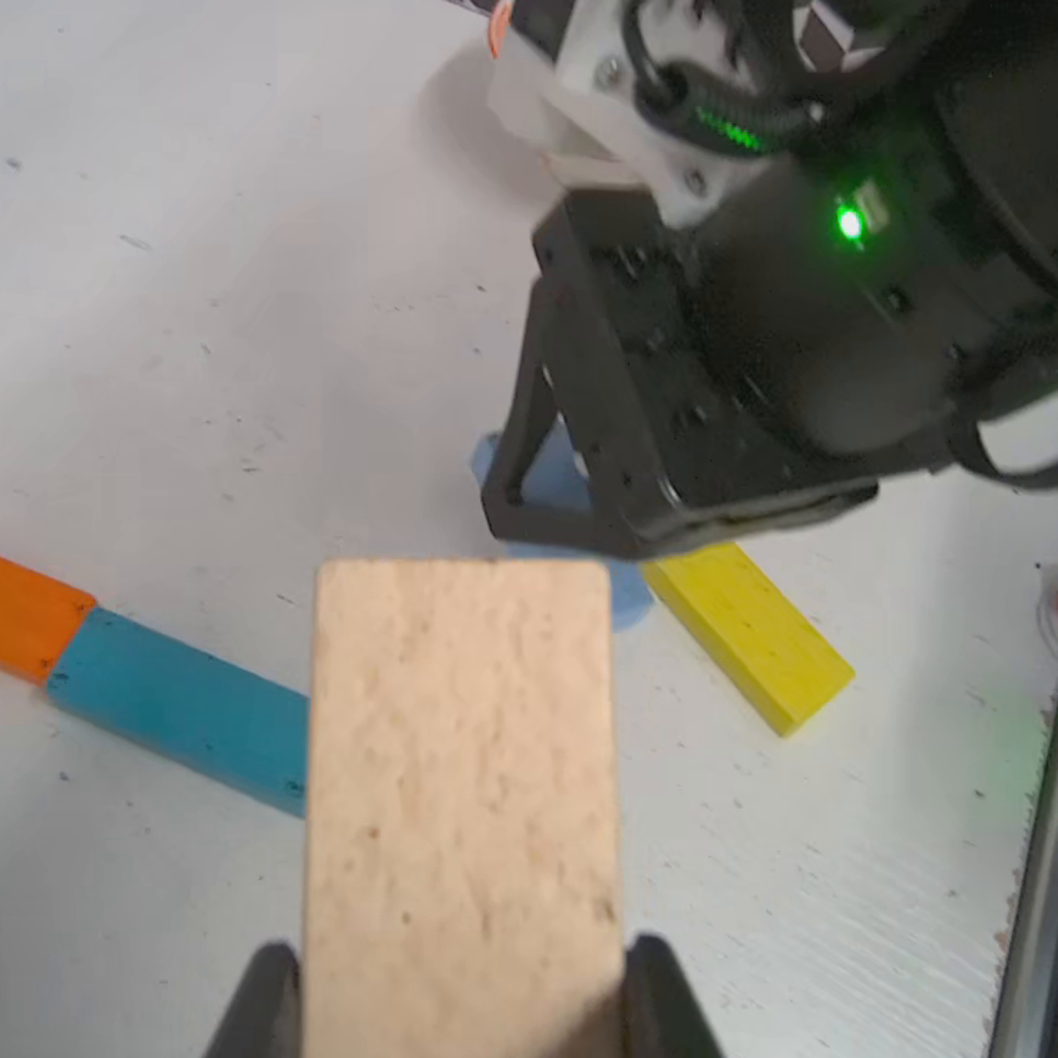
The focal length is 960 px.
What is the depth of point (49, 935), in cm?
26.4
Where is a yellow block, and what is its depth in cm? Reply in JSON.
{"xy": [757, 635], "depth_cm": 30.6}
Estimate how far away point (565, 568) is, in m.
0.100
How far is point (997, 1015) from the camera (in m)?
0.265
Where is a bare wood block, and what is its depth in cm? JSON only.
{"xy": [460, 790], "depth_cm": 9.0}
